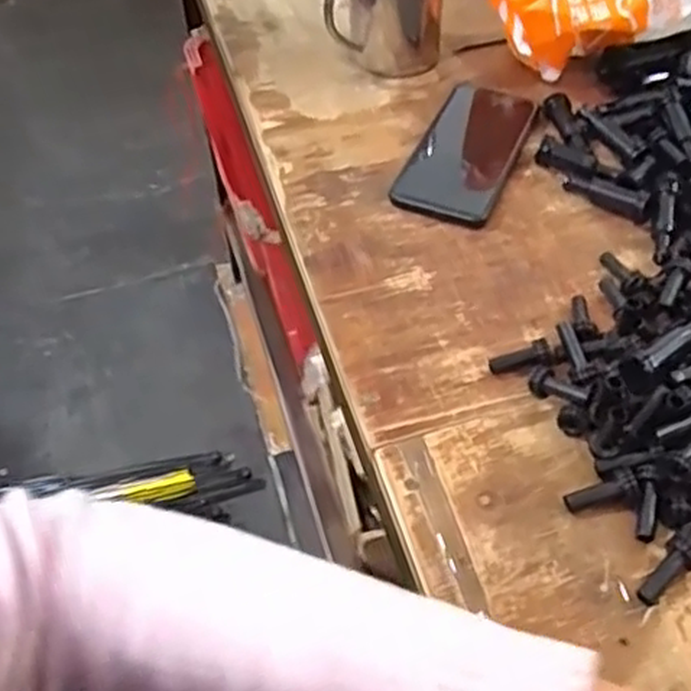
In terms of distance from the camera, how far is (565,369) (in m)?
0.493

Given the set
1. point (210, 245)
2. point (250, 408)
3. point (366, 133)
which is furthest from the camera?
point (210, 245)

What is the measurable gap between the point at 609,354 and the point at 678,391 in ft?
0.170

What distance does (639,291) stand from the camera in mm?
505

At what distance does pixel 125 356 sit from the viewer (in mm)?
1455

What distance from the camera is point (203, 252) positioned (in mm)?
1582

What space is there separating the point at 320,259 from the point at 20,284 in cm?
111.6

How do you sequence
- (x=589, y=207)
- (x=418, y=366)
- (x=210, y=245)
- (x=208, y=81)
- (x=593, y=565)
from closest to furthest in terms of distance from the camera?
(x=593, y=565) → (x=418, y=366) → (x=589, y=207) → (x=208, y=81) → (x=210, y=245)

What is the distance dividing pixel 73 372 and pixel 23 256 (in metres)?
0.298

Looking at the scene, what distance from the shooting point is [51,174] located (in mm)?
1728

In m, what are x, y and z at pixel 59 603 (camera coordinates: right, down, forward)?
(-0.106, 0.096, 0.337)

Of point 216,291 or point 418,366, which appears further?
point 216,291

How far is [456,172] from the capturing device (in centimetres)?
77.1

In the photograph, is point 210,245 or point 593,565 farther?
point 210,245

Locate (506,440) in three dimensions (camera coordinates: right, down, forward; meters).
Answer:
(0.092, 0.053, 0.465)

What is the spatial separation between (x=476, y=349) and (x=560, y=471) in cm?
9.5

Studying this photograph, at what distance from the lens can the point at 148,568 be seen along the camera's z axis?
35.2 centimetres

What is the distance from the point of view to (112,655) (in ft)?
1.120

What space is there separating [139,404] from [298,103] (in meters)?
0.856

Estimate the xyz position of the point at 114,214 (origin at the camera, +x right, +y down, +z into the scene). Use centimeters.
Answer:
(-44.9, -26.3, 167.1)

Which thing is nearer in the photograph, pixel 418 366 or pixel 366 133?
pixel 418 366

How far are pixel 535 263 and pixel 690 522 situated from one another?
0.200 metres

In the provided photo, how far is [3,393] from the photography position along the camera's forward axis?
4.705 feet
